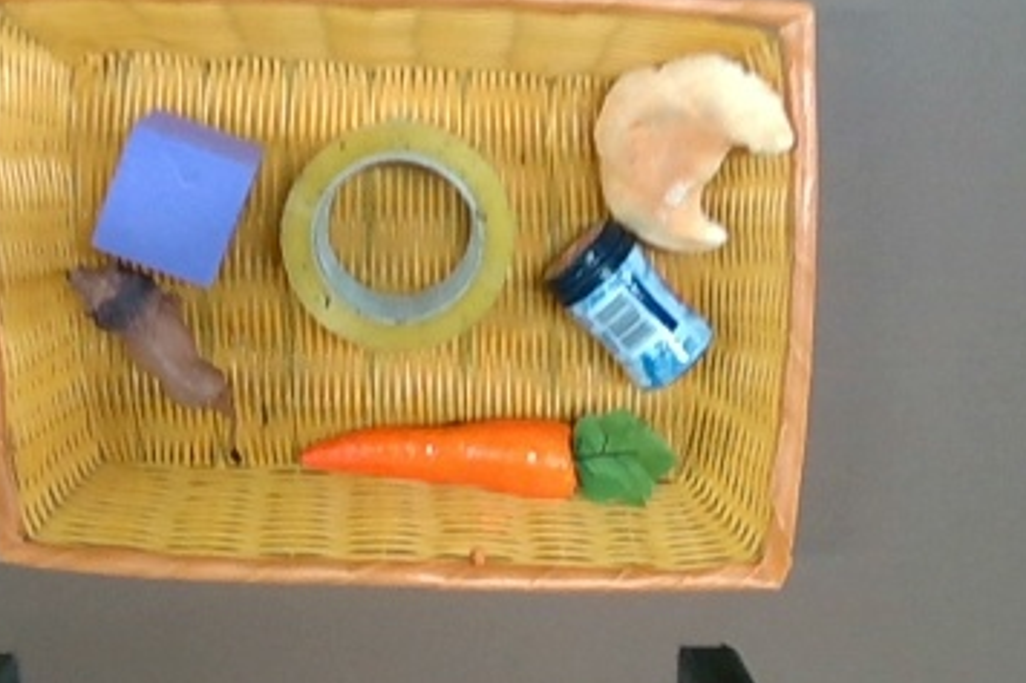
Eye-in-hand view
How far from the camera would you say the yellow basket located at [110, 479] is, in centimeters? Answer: 58.1 cm
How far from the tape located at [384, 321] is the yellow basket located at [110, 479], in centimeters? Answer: 16.9 cm
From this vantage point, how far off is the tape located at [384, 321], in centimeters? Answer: 55.3 cm
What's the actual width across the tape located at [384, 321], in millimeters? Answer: 114 mm
